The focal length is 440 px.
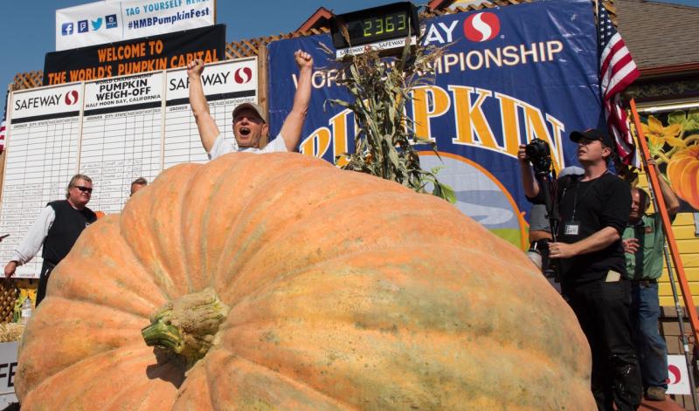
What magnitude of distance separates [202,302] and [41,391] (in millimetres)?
591

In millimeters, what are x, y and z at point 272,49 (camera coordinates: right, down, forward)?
(-1243, -2515, 7133)

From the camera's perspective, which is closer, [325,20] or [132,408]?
[132,408]

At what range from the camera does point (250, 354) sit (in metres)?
1.00

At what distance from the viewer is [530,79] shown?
19.9ft

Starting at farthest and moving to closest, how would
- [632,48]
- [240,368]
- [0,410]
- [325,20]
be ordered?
1. [325,20]
2. [632,48]
3. [0,410]
4. [240,368]

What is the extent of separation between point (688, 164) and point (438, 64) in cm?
369

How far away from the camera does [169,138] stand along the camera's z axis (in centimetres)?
748

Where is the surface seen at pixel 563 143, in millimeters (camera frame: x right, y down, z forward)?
(2807, -815, 5828)

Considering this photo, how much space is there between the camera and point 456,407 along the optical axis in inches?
36.2

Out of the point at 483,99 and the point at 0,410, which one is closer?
the point at 0,410

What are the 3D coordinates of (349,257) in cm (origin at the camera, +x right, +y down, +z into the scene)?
(0, 13, 107)

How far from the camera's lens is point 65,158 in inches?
314

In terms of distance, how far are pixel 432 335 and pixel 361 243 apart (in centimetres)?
28

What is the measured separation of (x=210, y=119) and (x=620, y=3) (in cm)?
980

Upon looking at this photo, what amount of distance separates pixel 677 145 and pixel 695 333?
3.75 meters

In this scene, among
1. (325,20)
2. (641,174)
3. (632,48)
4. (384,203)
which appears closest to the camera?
(384,203)

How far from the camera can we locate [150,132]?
7629 millimetres

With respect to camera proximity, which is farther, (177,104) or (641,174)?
(177,104)

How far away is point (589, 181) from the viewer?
279 centimetres

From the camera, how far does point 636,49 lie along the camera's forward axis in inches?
281

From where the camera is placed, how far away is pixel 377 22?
3521 millimetres

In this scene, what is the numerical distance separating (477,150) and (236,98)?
153 inches
